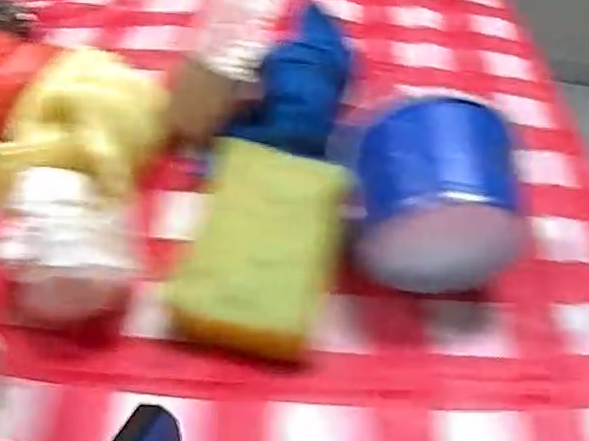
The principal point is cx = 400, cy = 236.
Question: Where in 3D space is the yellow sponge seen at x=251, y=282, relative to the camera? Use the camera axes x right, y down, z forward and give the answer in cm.
Answer: (-5.3, 1.4, 24.4)

